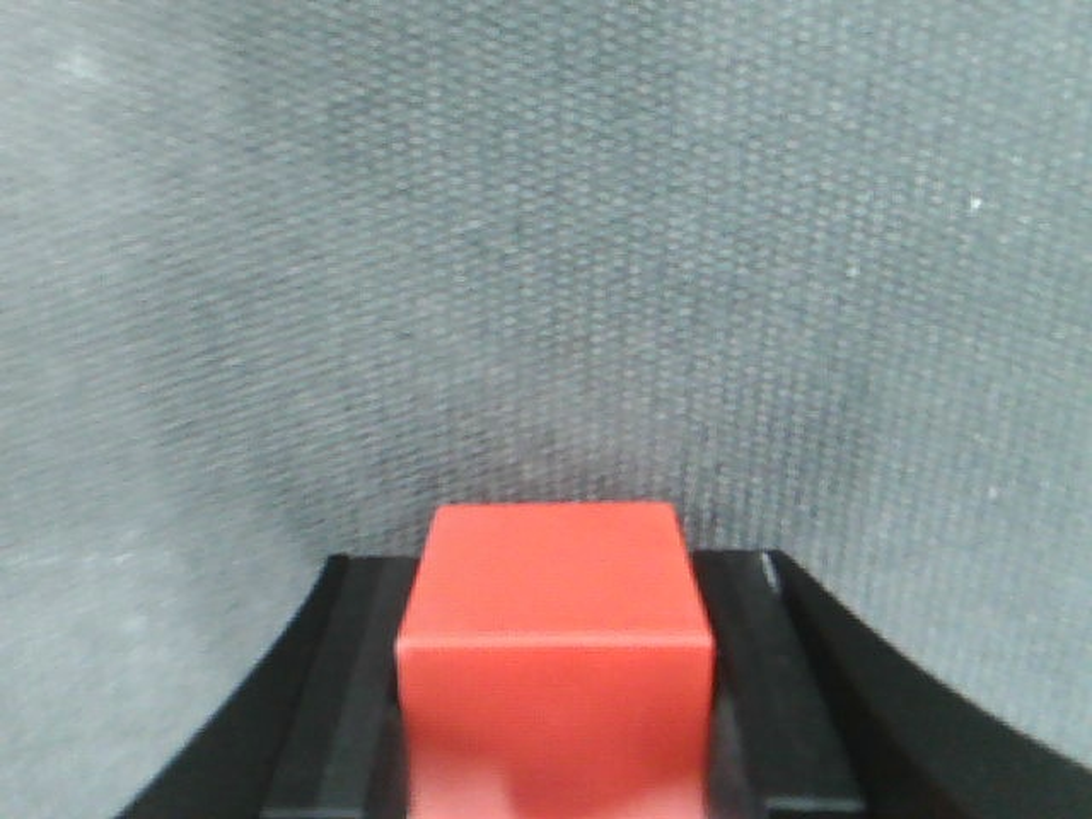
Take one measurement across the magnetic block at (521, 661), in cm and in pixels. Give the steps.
Physical span ~ 3.4 cm
Opposite edges: (398, 661), (712, 661)
Span in pixels = 712 - 398 = 314 px
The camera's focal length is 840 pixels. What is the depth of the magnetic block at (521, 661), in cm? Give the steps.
Distance from the camera = focal length * physical span / span in pixels = 840 * 3.4 / 314 = 9.1 cm
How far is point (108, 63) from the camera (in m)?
0.111
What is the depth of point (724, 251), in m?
0.116
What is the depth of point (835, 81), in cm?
10.9
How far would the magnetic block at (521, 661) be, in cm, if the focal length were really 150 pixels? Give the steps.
Distance from the camera = focal length * physical span / span in pixels = 150 * 3.4 / 314 = 1.6 cm
